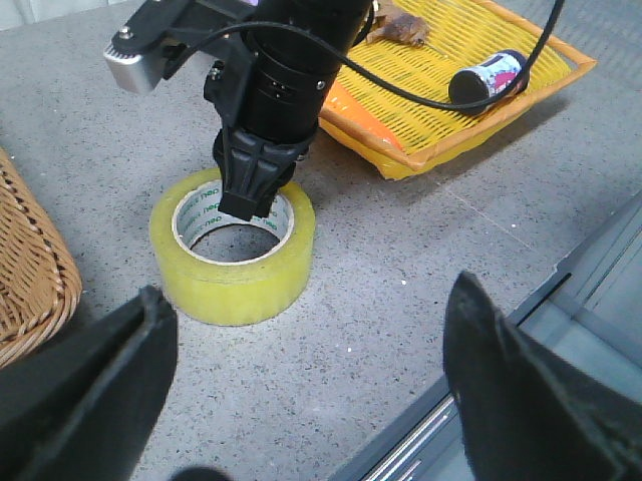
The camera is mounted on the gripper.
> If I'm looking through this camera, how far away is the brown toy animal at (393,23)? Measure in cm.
about 59.6 cm
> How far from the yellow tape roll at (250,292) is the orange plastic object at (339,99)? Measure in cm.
about 23.2 cm
